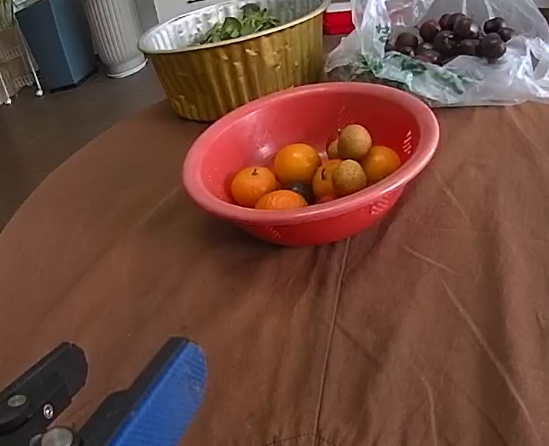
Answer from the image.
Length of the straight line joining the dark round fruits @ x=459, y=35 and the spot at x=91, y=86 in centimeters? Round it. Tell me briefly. Close to 237 centimeters.
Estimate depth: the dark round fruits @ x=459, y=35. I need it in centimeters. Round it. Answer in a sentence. The dark round fruits @ x=459, y=35 sit about 47 centimeters away.
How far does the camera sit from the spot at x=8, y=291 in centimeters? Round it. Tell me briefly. Somewhere near 39 centimeters.
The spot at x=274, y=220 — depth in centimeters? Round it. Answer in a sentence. I'd estimate 28 centimeters.
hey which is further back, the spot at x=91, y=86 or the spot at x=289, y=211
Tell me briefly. The spot at x=91, y=86, I'd say.
